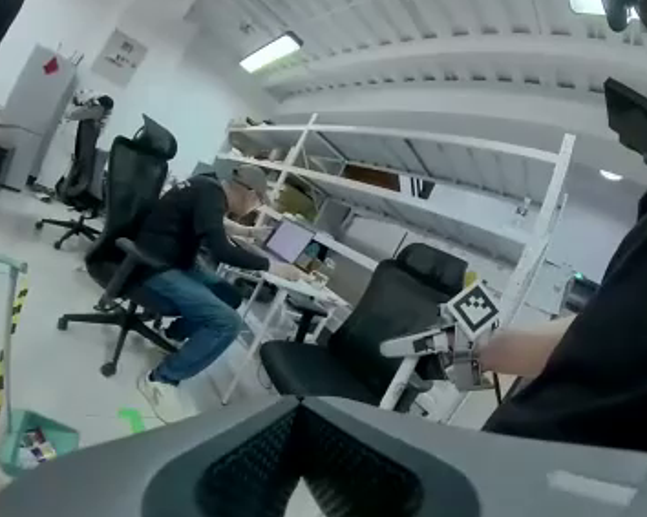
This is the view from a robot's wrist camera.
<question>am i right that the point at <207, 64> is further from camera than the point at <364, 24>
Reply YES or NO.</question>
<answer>YES</answer>
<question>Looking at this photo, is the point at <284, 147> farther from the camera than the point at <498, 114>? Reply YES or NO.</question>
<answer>YES</answer>
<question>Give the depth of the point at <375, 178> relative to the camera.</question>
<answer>approx. 4.3 m</answer>
